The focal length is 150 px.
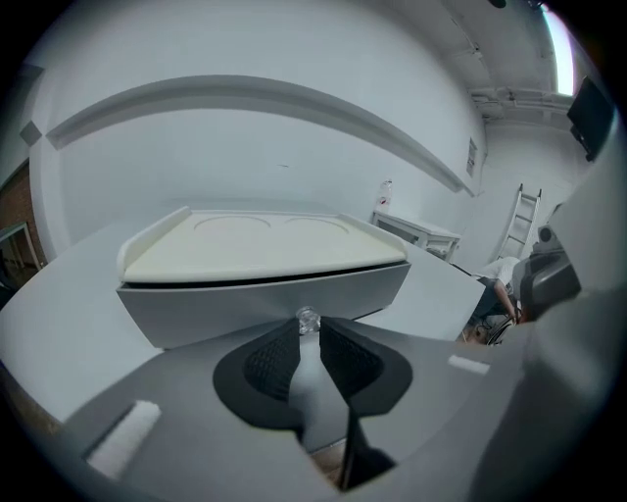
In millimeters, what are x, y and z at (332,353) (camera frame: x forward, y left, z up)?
(88, -13, -70)

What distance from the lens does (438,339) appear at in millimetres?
118

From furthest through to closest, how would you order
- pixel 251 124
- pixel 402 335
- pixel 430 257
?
1. pixel 251 124
2. pixel 430 257
3. pixel 402 335

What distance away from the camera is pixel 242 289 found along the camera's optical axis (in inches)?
3.63

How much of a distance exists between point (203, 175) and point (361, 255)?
1.053 meters

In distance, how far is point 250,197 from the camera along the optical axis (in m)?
0.910

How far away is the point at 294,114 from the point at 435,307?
1.171m

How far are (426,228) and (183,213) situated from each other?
45.73 inches

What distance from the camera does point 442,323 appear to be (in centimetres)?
14.1

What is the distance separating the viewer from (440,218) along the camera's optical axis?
1.744m

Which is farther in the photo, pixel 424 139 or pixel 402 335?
pixel 424 139

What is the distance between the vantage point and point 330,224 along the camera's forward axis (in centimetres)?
20.1

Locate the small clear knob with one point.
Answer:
[308, 321]

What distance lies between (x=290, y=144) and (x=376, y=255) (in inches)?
40.38

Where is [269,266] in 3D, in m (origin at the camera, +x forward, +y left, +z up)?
(0.099, 0.030, -0.011)

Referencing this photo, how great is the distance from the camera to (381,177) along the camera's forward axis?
3.840 ft

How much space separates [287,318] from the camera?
0.109 meters

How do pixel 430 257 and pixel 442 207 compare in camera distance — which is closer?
pixel 430 257
